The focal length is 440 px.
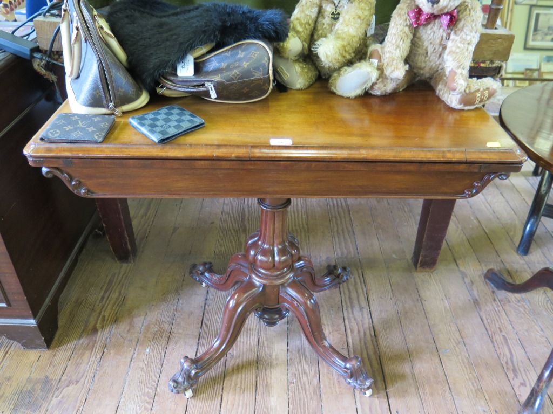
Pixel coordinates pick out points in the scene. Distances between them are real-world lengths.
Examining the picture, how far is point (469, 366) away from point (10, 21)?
1.74 metres

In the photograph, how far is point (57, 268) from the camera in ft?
4.57

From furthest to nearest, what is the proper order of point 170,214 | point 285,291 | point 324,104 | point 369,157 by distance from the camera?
1. point 170,214
2. point 285,291
3. point 324,104
4. point 369,157

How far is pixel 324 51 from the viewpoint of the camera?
104 cm

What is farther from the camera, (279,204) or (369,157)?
(279,204)

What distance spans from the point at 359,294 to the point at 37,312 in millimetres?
1006

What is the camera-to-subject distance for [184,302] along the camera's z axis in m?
1.46

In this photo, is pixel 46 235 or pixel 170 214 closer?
pixel 46 235

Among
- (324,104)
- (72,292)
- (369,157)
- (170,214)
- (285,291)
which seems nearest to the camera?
(369,157)

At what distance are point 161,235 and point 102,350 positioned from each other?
0.54 meters

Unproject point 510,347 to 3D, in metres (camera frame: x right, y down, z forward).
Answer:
(0.71, 0.43, 1.33)

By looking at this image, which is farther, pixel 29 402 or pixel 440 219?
pixel 440 219

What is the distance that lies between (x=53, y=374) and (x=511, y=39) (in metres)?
1.58

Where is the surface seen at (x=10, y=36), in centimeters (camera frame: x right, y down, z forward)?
(-69, -44, 114)

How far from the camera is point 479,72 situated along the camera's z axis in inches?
48.1

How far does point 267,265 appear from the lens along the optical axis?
3.81 ft

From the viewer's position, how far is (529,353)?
132 cm

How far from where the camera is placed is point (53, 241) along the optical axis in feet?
4.48

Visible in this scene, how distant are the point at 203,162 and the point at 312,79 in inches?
16.5

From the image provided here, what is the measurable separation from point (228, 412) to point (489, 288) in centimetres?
99

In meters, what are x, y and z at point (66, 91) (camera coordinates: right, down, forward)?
(-0.63, -0.34, 1.30)

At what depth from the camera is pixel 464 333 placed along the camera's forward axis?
137 centimetres

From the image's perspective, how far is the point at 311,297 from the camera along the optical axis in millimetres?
1223
